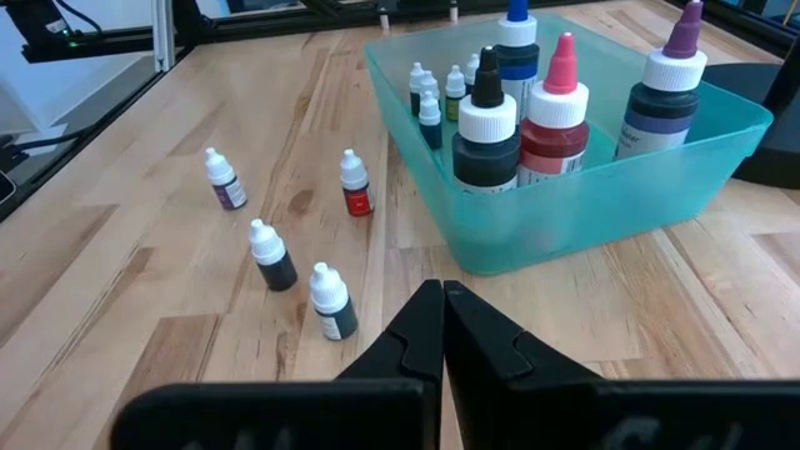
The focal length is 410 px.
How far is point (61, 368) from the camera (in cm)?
22.1
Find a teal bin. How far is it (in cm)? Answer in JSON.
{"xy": [513, 229], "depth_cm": 20.8}
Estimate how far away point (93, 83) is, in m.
2.415
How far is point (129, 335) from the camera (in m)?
0.233
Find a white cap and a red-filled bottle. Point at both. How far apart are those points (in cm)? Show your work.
White cap: pixel (329, 288), depth ≈ 19.6 cm
Red-filled bottle: pixel (554, 129), depth ≈ 19.5 cm
Gap across the image ≈ 13.2 cm
Depth gap = 19.6 - 19.5 = 0.1 cm
Distance = sqrt(gap across the image^2 + depth gap^2) = sqrt(13.2^2 + 0.1^2) = 13.2 cm
